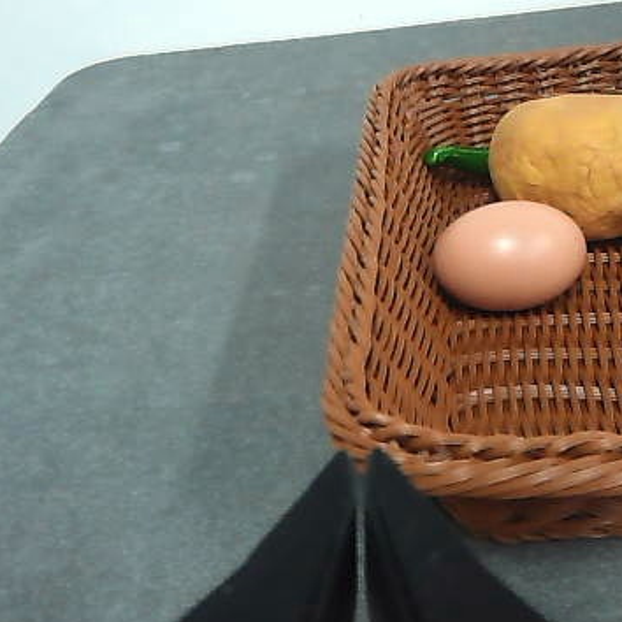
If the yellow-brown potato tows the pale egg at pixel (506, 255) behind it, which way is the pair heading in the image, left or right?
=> Right
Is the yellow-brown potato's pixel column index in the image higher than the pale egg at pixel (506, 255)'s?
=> Yes
